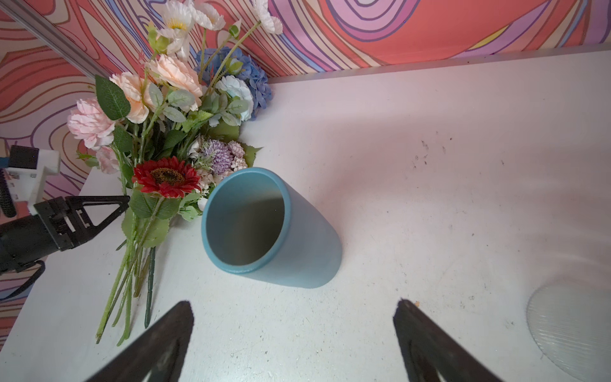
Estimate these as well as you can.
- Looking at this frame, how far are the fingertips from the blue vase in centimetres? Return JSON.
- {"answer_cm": 4.8}
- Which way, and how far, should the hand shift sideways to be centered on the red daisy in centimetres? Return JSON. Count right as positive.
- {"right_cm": -19.0}
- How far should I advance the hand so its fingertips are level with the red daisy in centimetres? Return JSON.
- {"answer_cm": 25.1}
